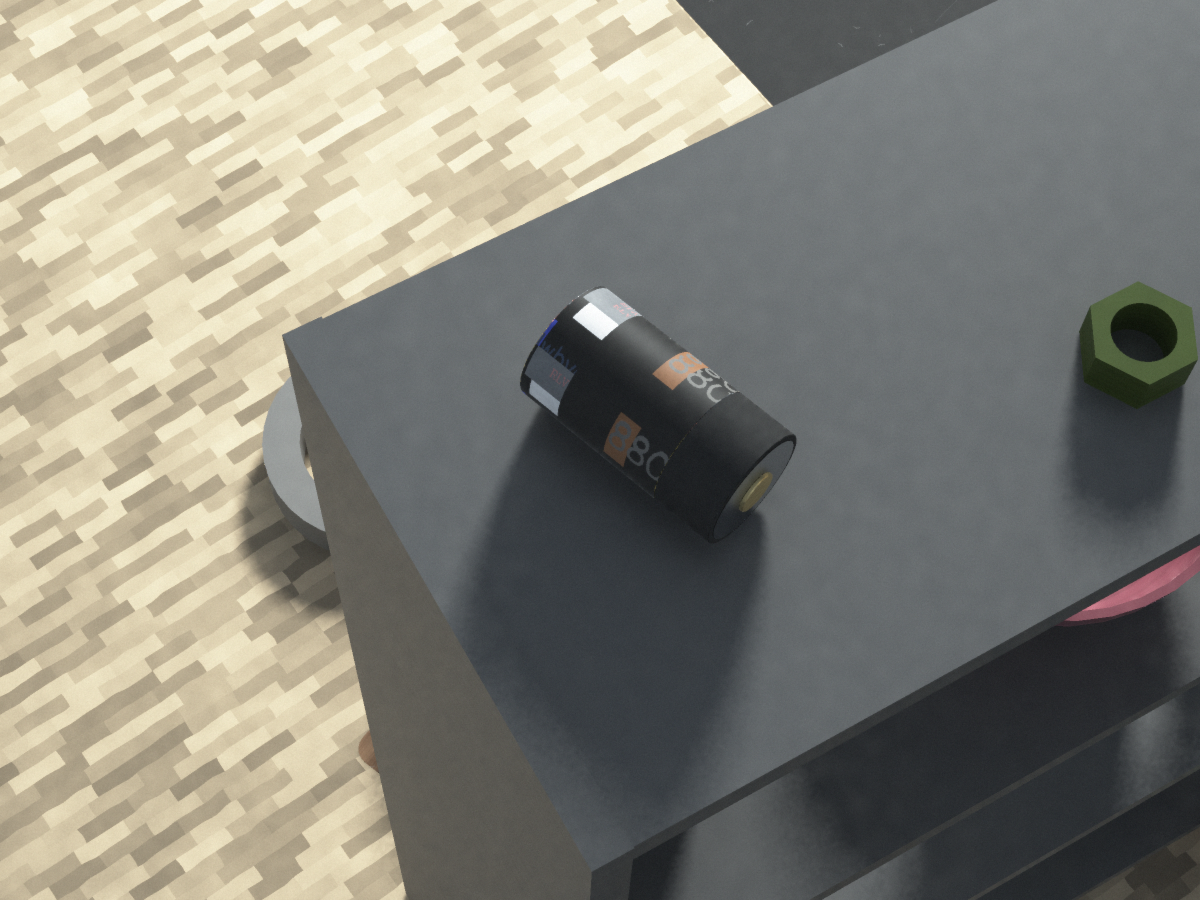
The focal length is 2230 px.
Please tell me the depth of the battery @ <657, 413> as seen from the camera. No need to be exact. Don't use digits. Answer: five hundred twenty-five millimetres
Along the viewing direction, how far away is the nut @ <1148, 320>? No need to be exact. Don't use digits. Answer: five hundred sixty-eight millimetres
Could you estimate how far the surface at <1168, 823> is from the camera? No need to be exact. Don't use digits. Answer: one thousand sixty-seven millimetres
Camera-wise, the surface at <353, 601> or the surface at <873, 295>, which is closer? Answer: the surface at <873, 295>
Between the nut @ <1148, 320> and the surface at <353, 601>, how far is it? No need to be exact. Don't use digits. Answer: two hundred sixty-four millimetres
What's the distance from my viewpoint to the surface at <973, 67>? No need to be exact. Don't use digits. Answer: six hundred nine millimetres
